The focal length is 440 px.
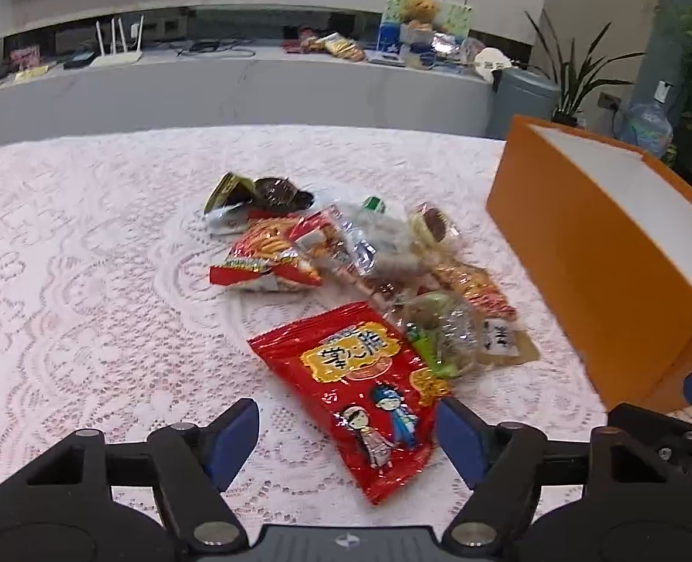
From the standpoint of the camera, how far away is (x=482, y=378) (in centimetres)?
27.6

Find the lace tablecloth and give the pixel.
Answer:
(51, 274)

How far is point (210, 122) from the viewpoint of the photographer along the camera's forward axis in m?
1.448

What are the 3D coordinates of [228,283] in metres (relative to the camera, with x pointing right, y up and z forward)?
(-0.081, -0.001, 0.295)

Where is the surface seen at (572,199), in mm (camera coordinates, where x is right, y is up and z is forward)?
(177, 66, 309)

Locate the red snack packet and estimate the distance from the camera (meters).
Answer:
(365,391), 0.225 meters

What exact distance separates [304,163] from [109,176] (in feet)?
0.729

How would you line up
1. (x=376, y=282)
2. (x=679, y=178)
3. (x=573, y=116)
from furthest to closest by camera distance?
1. (x=573, y=116)
2. (x=679, y=178)
3. (x=376, y=282)

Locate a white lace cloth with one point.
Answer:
(22, 350)

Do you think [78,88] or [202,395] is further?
[78,88]

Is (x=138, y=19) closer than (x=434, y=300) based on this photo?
No

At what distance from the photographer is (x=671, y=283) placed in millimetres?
211

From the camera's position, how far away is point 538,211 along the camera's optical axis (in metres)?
0.357

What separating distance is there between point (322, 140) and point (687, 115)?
7.946 feet

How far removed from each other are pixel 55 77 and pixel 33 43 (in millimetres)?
401

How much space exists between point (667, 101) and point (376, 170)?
2.208m

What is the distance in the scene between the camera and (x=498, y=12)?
1528 mm

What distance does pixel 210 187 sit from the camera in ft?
1.389

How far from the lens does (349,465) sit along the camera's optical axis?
0.669 feet

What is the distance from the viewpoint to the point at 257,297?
0.310m
